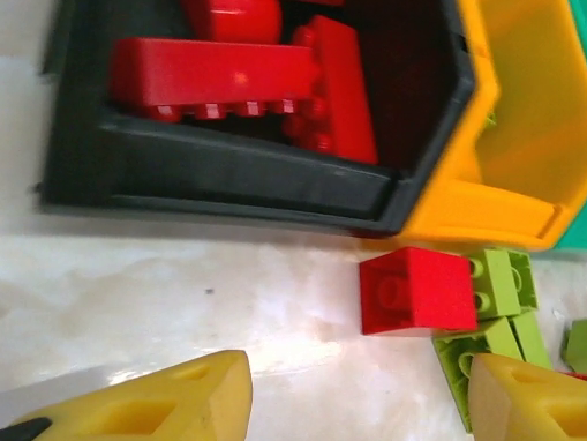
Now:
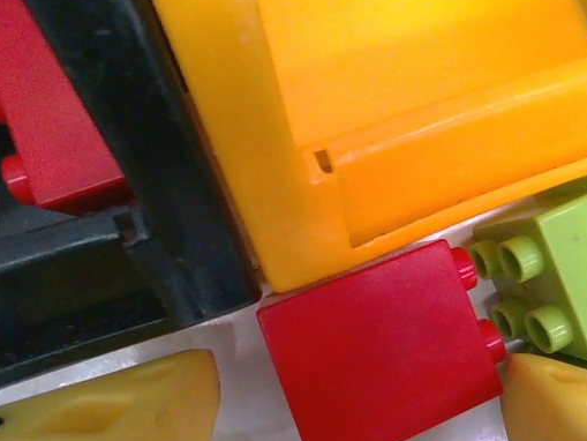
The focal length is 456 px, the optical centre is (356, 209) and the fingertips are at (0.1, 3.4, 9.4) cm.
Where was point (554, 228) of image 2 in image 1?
[490, 257]
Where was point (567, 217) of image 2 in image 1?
[494, 255]
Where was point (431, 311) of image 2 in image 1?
[460, 274]
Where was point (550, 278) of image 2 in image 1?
[485, 279]
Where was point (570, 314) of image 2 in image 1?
[491, 295]
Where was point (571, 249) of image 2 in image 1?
[495, 269]
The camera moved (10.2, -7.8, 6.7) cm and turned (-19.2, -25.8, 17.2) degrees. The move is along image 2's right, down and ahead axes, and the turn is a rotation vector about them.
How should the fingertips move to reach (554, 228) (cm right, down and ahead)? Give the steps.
Same point in image 1: (490, 257)
Lens distortion: small
Corrected for the turn = (490, 257) rotated by (19.2, 25.8, -17.2) degrees = (766, -4)
Parallax in y = -4 − 228 = -232 px
Pixels from centre = -4 − 209 = -213 px
Depth = (focal length × move down − pixels from centre × move ahead) ÷ parallax = (456 × (-7.8) − (-213) × 6.7) ÷ (-232) = (-3556.8 − (-1427.1)) ÷ (-232) = -2129.7 ÷ (-232) = 9.2 cm
Right of the camera = (x − centre x) × depth ÷ focal length = (554 − 356) × 9.2 ÷ 456 = 4.0 cm
Down from the camera = (y − centre y) × depth ÷ focal length = (228 − 209) × 9.2 ÷ 456 = 0.4 cm
Offset = (right, down, depth) − fingertips = (4.0, 0.4, 9.2) − (0.1, 3.4, 9.4) = (3.9, -3.0, -0.2) cm
Between the fingers? no
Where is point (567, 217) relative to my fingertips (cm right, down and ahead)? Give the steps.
Same point in image 1: (494, 255)
Lens distortion: small
Corrected for the turn = (494, 255) rotated by (19.2, 25.8, -17.2) degrees = (772, -9)
Parallax in y = -9 − 217 = -226 px
Pixels from centre = -9 − 209 = -218 px
Depth = (focal length × move down − pixels from centre × move ahead) ÷ parallax = (456 × (-7.8) − (-218) × 6.7) ÷ (-226) = (-3556.8 − (-1460.6)) ÷ (-226) = -2096.2 ÷ (-226) = 9.3 cm
Right of the camera = (x − centre x) × depth ÷ focal length = (567 − 356) × 9.3 ÷ 456 = 4.3 cm
Down from the camera = (y − centre y) × depth ÷ focal length = (217 − 209) × 9.3 ÷ 456 = 0.2 cm
Offset = (right, down, depth) − fingertips = (4.3, 0.2, 9.3) − (0.1, 3.4, 9.4) = (4.2, -3.2, -0.1) cm
Between the fingers? no
